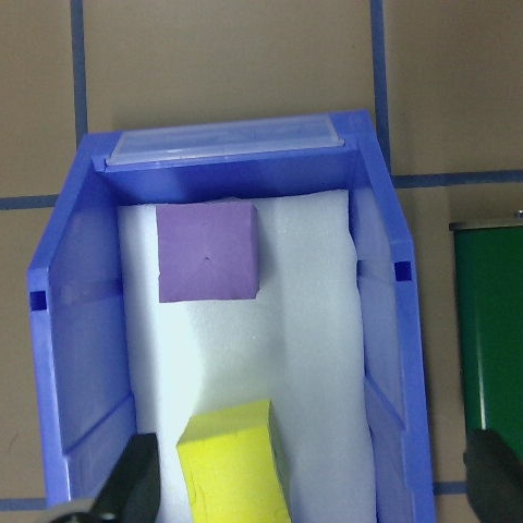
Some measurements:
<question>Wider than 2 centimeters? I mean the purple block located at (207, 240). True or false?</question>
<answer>true</answer>
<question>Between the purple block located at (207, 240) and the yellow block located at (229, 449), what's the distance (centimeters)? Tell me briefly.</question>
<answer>Roughly 13 centimeters in a straight line.</answer>
